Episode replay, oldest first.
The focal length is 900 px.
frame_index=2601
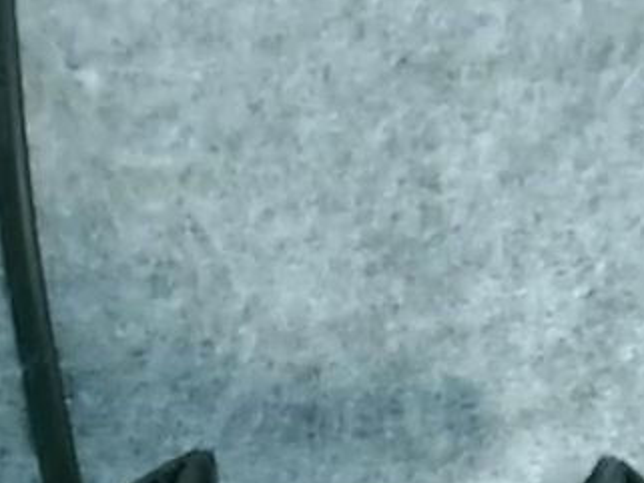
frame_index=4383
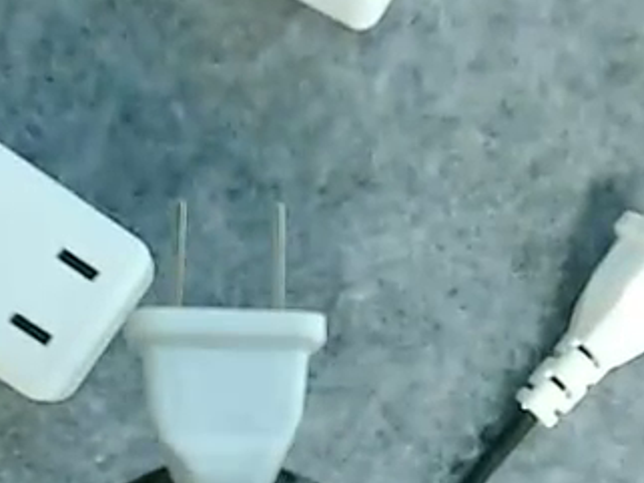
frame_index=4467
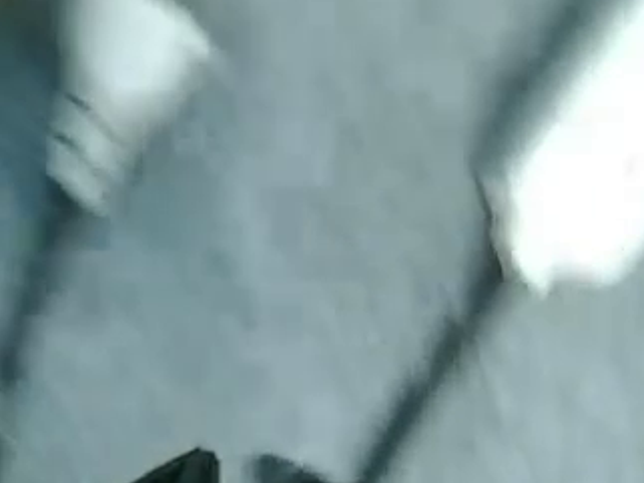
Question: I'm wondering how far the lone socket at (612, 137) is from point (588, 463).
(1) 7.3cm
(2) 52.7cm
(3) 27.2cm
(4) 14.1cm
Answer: 1

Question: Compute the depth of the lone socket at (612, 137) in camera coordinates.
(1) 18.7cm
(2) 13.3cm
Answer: 1

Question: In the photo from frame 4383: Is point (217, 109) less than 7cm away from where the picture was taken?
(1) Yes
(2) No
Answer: 2

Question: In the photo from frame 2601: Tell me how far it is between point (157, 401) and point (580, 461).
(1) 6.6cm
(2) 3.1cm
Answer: 1

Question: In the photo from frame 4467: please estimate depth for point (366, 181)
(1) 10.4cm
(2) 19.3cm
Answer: 2

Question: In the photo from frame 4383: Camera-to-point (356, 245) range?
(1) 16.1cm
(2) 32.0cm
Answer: 1

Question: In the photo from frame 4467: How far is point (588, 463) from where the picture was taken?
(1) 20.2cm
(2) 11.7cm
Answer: 1

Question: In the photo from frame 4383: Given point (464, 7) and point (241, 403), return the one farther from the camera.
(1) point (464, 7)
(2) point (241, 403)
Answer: 1

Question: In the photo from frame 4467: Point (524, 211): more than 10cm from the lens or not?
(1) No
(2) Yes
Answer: 2

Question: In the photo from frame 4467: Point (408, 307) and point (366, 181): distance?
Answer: 2.8cm

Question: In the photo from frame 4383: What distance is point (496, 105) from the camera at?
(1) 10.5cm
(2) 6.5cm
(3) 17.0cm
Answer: 3

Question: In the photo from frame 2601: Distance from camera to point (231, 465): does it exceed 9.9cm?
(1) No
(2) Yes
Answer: 2

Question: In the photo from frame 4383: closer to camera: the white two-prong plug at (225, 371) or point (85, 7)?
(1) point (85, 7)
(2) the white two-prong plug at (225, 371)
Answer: 2

